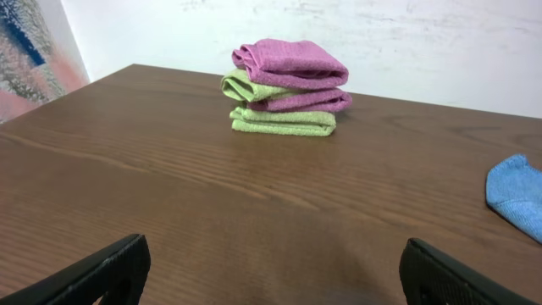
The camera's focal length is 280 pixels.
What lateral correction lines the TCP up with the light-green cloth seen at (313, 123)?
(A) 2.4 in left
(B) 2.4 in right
(B) 2.4 in right

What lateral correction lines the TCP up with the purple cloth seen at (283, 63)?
0.5 in right

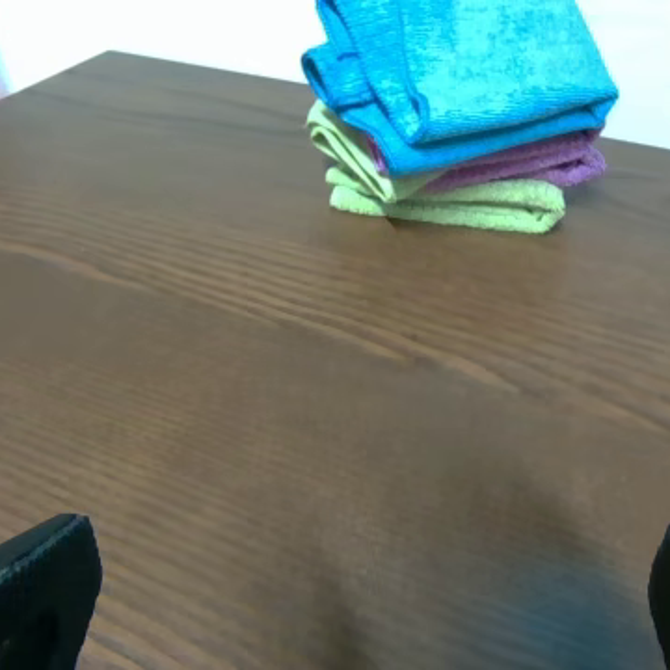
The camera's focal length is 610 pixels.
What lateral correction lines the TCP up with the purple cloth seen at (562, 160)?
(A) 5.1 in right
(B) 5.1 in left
(A) 5.1 in right

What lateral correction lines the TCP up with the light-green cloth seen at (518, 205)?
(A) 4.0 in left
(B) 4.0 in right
(B) 4.0 in right

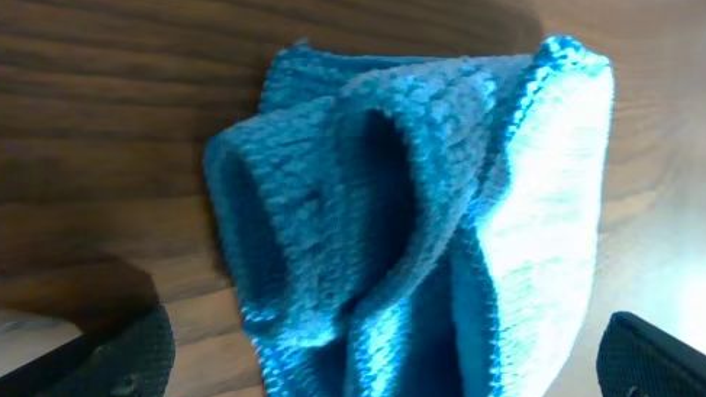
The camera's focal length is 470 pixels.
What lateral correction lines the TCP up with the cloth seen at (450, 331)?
0.7 in right

